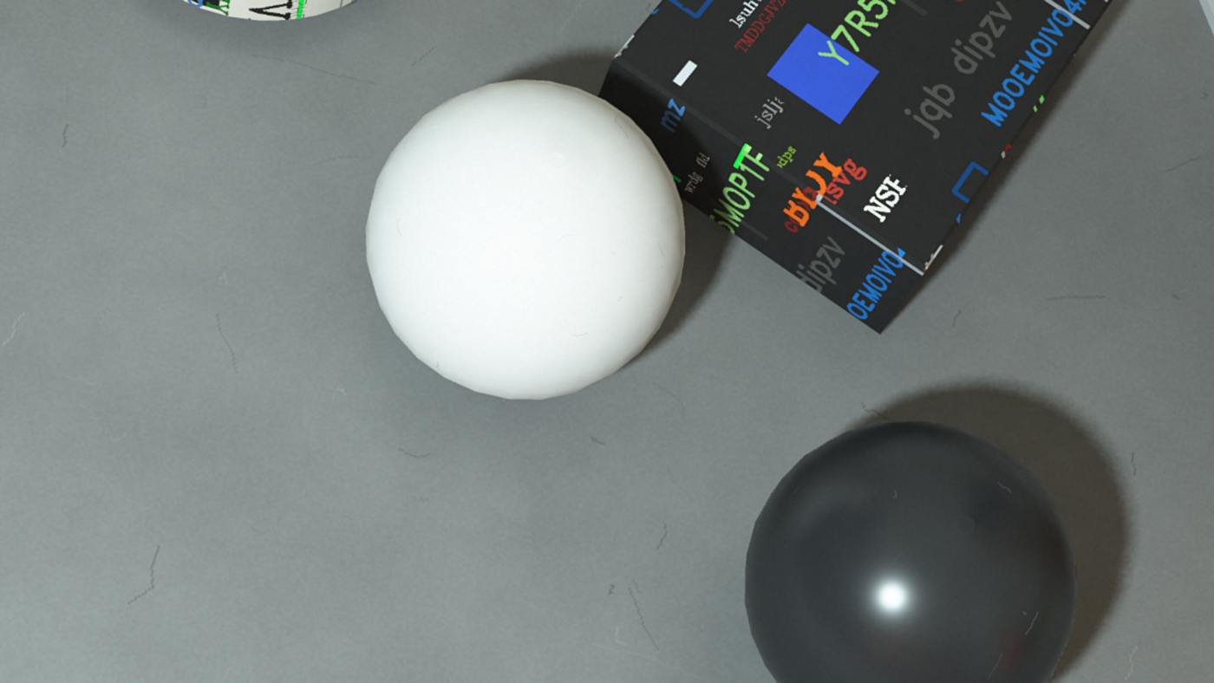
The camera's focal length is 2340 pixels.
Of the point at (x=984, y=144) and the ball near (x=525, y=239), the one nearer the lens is the ball near (x=525, y=239).
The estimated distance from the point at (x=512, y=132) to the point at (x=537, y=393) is 5 cm.
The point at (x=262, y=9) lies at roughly 45 cm from the camera.
